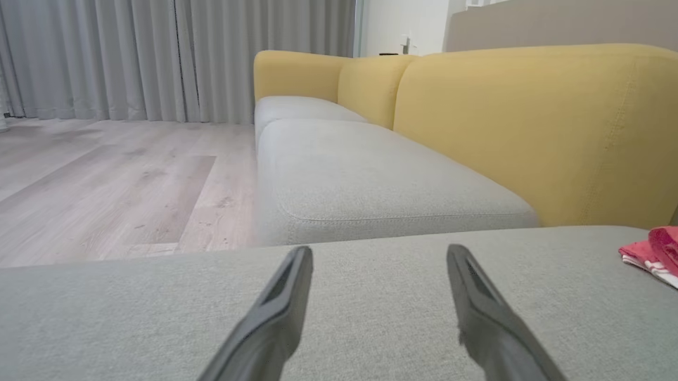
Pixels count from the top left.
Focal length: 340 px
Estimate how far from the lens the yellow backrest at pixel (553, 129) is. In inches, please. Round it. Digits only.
28

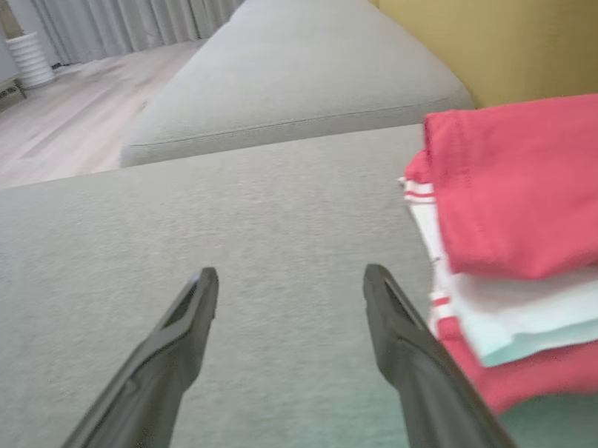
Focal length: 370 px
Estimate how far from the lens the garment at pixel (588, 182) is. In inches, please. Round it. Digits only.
6

